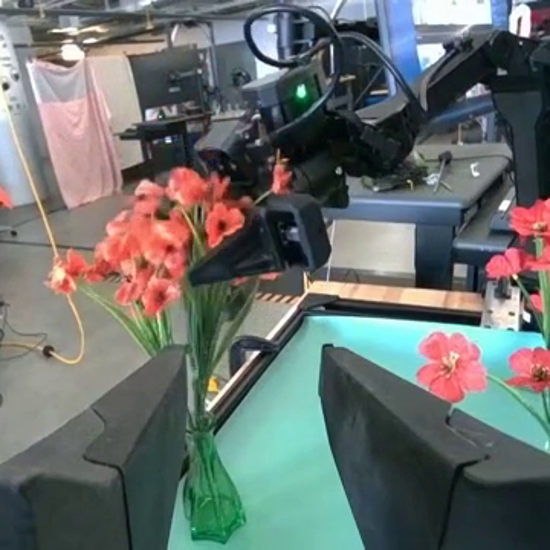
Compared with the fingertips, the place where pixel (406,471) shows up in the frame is lower.
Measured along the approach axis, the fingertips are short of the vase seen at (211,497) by 288 mm.
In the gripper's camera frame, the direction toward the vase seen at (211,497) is down.
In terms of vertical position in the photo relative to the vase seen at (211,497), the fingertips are further up.
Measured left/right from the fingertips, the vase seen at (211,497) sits 10 mm to the left.
